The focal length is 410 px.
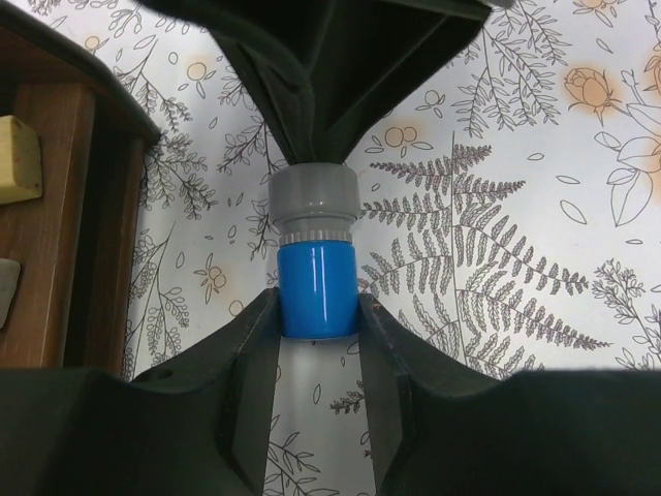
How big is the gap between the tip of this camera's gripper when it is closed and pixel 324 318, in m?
0.02

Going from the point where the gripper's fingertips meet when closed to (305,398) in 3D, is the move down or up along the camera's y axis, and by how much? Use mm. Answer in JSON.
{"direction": "down", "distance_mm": 36}

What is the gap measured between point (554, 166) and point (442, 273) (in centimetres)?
6.4

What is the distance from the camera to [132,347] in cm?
15.7

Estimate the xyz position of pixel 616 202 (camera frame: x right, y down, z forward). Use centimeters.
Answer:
(11.5, -1.9, 15.7)

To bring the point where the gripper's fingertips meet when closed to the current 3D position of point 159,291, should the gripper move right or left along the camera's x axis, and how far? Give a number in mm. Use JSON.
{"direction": "left", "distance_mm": 63}

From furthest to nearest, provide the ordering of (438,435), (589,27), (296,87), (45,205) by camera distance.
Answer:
(589,27), (45,205), (296,87), (438,435)

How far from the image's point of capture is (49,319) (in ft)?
0.38

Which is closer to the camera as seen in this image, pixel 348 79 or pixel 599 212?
pixel 348 79

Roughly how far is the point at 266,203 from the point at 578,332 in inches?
5.04

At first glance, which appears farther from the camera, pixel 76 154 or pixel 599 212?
pixel 599 212

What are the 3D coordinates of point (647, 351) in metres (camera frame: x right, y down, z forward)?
(0.117, 0.036, 0.144)

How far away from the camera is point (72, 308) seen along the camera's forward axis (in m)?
0.15

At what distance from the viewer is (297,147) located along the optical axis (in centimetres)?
12.6

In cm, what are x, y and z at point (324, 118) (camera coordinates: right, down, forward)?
(0.1, -3.6, 11.0)

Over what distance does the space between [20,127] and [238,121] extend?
0.08m

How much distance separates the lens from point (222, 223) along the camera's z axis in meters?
0.17

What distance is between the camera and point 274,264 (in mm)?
160

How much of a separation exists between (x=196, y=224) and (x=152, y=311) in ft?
0.13

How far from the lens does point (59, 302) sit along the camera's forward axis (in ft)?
0.39

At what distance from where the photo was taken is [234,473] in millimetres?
77

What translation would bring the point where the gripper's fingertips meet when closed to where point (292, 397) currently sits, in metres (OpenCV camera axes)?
(-0.010, 0.036, -0.001)

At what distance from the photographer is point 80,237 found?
150mm

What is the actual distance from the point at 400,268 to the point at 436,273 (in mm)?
14

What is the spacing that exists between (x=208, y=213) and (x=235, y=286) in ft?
0.11

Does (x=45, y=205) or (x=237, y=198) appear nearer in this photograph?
(x=45, y=205)

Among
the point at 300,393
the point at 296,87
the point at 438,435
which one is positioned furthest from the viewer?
the point at 300,393
